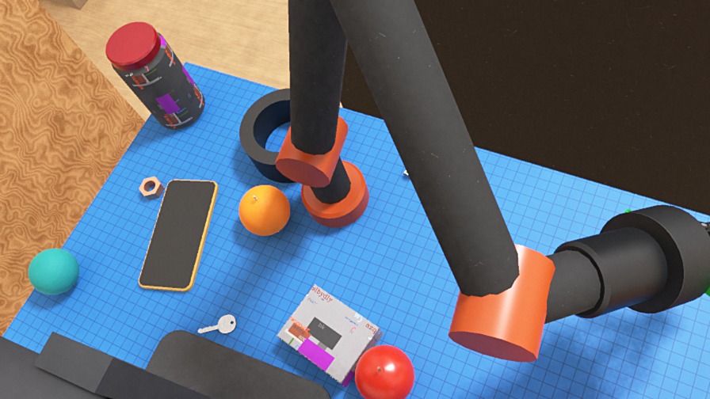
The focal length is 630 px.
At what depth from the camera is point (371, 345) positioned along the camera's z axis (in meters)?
0.67

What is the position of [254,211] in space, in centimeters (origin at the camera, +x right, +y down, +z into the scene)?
(-11.5, 1.4, 72.0)

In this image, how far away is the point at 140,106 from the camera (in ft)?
6.90

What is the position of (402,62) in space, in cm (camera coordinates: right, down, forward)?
(2.8, -7.9, 36.0)

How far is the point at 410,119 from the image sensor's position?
0.37m

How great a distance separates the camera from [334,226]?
744 mm

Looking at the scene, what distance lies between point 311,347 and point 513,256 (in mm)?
320

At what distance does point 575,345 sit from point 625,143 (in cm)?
61.1

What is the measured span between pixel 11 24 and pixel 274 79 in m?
1.12

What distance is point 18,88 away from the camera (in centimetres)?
100.9

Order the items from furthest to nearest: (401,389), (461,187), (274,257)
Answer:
(274,257) → (401,389) → (461,187)

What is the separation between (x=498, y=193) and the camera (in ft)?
2.39

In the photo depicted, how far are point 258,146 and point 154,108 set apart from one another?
6.33 inches

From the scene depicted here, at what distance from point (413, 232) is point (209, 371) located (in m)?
0.28

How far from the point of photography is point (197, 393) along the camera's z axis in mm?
549

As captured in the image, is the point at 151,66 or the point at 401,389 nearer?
the point at 401,389

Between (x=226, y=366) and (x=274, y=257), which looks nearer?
(x=226, y=366)

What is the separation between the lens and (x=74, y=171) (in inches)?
46.00

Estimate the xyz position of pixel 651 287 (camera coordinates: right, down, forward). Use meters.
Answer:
(0.218, 0.065, 0.459)

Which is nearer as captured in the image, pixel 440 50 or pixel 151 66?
pixel 151 66

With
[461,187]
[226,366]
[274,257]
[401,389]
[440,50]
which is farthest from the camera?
[440,50]

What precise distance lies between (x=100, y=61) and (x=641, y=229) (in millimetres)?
2149

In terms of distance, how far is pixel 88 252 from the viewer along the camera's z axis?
80.3 centimetres
